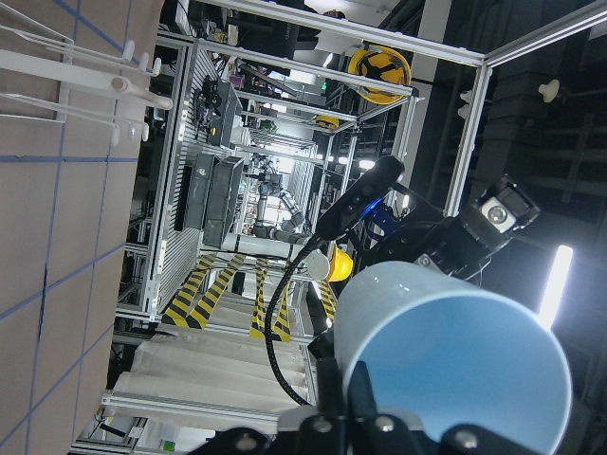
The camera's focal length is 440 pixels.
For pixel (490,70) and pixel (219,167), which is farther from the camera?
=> Pixel (219,167)
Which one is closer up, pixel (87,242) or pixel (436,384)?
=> Pixel (436,384)
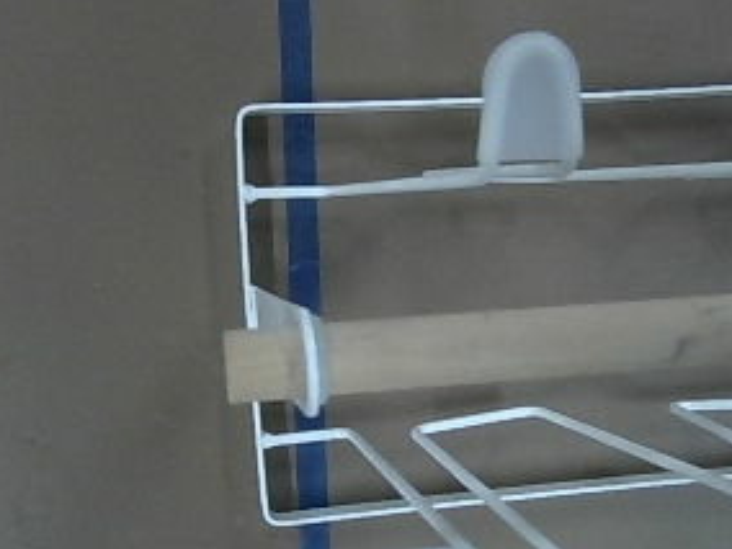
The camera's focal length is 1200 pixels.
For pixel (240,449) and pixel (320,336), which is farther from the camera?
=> Pixel (240,449)
